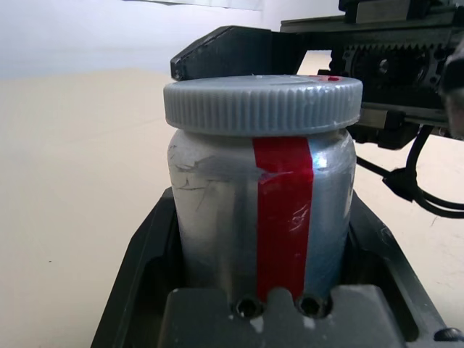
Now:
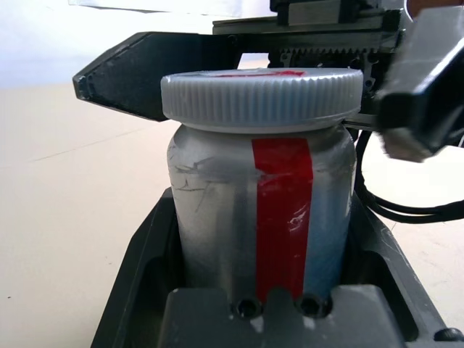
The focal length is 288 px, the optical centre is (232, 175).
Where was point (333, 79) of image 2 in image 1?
moved
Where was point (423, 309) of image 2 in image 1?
on the gripper
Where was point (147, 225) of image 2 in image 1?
on the gripper
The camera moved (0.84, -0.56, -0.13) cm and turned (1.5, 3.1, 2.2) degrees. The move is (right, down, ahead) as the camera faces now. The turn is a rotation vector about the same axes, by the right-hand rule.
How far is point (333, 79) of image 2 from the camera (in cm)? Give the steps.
Match in image 1: it moved, so can't triangulate
Depth by eye ≈ 6.6 cm
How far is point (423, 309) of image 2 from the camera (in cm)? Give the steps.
Match in image 1: it moves with the camera, so can't triangulate
Depth by eye ≈ 6.4 cm
